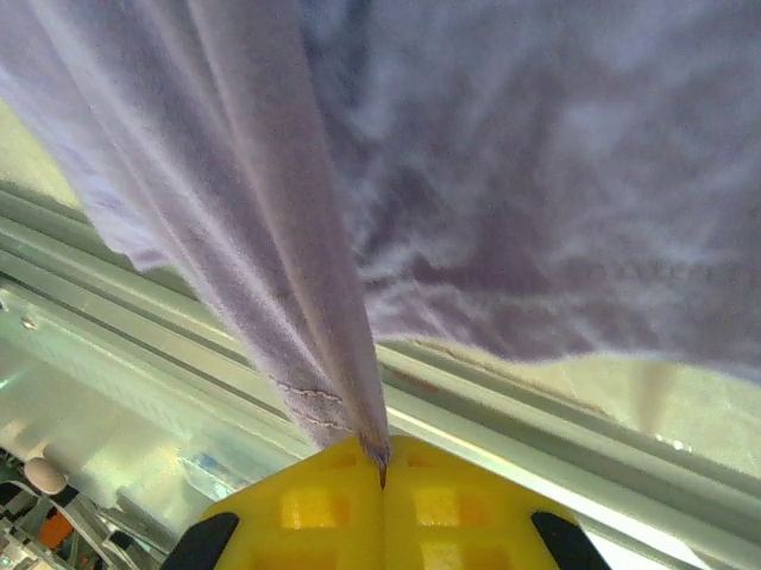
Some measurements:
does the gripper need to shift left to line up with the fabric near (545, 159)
no

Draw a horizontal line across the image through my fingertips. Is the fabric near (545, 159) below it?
no

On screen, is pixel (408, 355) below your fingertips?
no

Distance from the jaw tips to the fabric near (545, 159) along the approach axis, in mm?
around 30 mm

